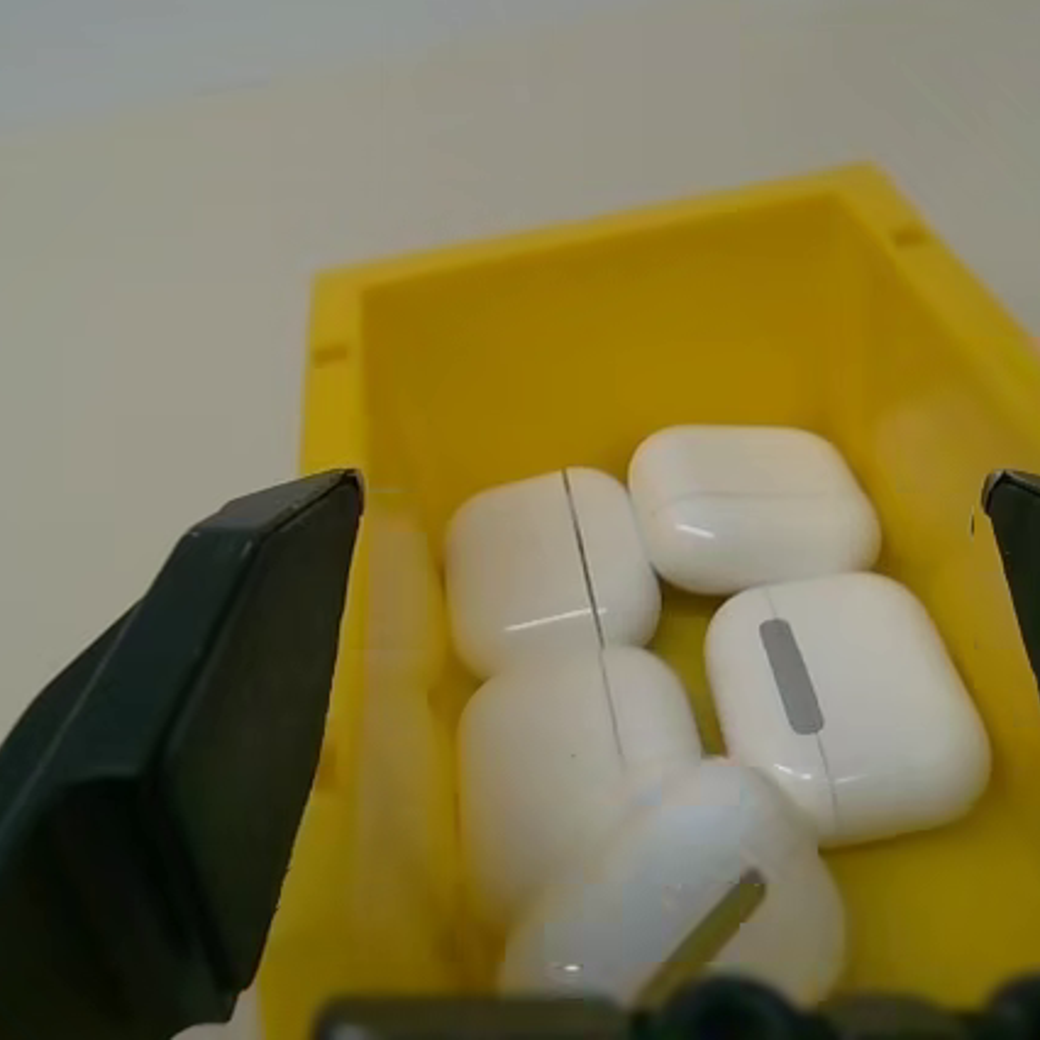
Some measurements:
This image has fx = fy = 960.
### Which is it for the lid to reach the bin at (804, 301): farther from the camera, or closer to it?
Farther.

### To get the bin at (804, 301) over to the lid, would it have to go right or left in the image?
Left.

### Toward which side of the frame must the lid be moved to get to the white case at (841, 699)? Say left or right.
Right.

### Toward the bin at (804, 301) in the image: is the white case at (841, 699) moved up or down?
Up.

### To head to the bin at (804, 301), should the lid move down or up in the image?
Up.

